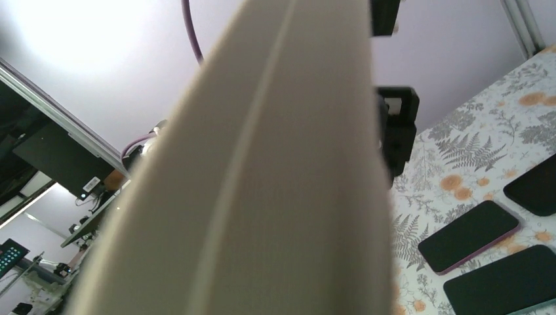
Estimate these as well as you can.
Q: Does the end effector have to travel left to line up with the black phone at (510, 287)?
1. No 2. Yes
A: 1
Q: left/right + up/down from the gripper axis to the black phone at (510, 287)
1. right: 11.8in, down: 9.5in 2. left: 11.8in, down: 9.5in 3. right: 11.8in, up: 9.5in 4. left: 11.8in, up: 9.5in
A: 1
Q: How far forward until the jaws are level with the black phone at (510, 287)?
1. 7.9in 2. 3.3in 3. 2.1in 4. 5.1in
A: 1
